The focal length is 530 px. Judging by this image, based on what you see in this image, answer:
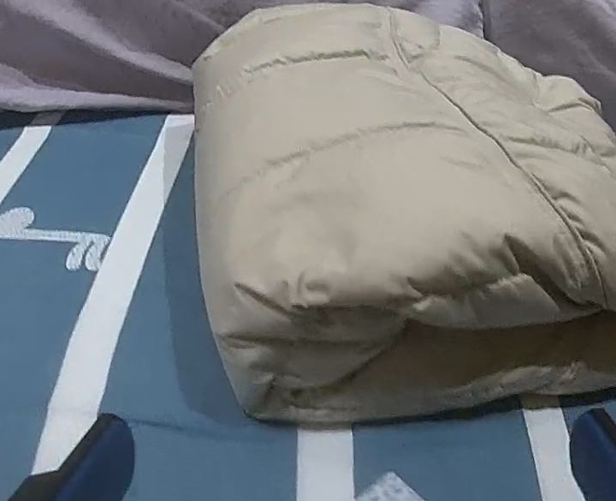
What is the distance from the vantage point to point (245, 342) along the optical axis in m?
0.23

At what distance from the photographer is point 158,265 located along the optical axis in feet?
1.08

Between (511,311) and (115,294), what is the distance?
0.742ft

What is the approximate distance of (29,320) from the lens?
0.28 m

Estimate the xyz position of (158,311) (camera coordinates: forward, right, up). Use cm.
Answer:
(30.4, -8.9, -3.5)

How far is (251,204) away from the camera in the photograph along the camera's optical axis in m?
0.24

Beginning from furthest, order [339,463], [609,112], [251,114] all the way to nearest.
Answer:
[609,112] → [251,114] → [339,463]

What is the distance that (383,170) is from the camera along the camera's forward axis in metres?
0.23

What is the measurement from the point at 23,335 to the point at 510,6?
19.21 inches

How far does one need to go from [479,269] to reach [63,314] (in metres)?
0.23

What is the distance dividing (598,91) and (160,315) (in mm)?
451

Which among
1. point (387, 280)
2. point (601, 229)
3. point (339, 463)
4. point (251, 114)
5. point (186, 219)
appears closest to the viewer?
point (387, 280)

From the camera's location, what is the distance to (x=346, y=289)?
8.12 inches

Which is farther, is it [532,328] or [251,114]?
[251,114]

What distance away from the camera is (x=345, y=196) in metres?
0.23

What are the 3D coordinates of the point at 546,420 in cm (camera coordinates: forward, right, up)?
(27.6, 14.0, -10.0)

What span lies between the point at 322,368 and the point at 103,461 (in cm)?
15.3

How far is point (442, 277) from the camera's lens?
20.5cm

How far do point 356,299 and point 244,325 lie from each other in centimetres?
5.1

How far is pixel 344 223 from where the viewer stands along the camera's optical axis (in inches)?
8.60

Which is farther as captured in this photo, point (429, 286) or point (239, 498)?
point (239, 498)

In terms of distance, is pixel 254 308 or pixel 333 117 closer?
pixel 254 308

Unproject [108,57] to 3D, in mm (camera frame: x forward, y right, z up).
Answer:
(418, -178, 169)
